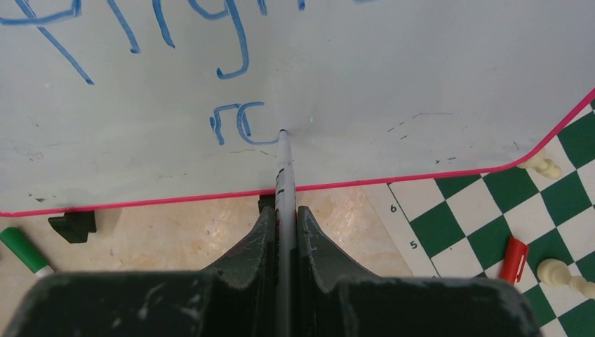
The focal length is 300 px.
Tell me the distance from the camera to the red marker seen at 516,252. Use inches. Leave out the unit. 10.0
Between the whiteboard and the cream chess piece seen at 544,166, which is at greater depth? cream chess piece
